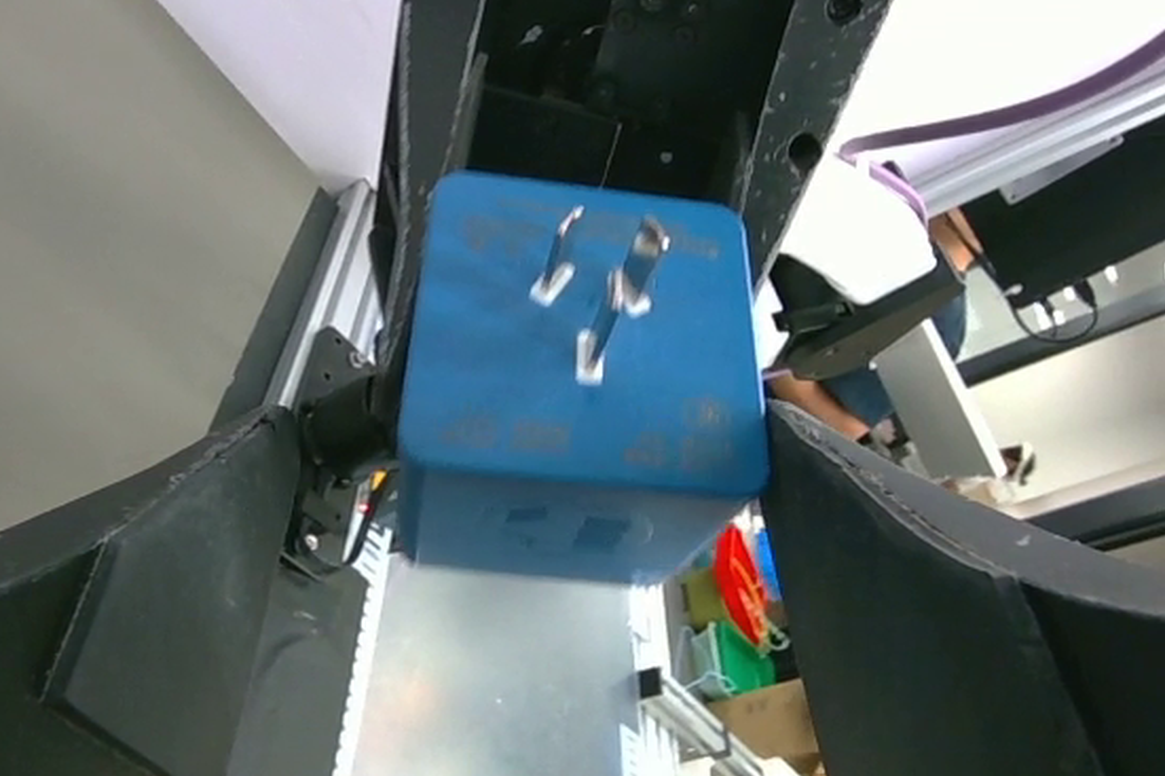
At what distance from the camera does the blue adapter cube appear? (in cm)
approx. 12.6 cm

From this photo, how wide is the blue adapter cube? (in cm)
approx. 5.8 cm

